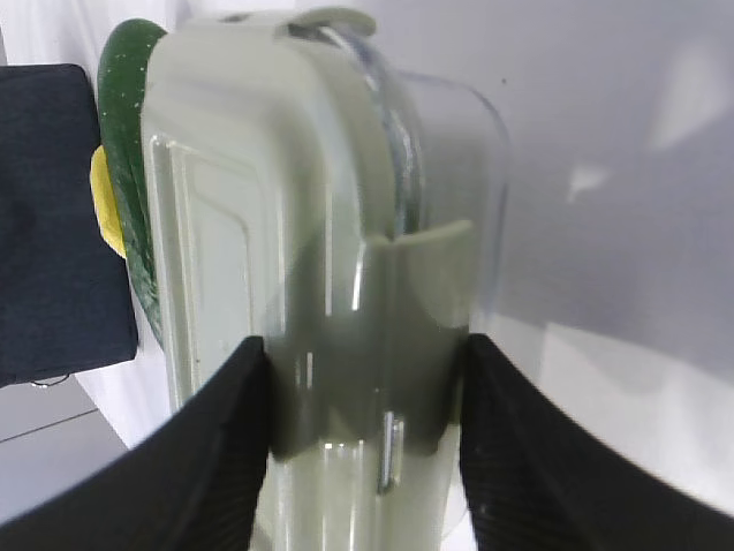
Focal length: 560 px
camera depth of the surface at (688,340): 106mm
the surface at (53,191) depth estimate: 407mm
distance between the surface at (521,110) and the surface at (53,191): 384mm
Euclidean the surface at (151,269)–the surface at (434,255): 201mm
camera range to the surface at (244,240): 117mm
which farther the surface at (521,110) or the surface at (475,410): the surface at (521,110)
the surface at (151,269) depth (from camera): 263mm
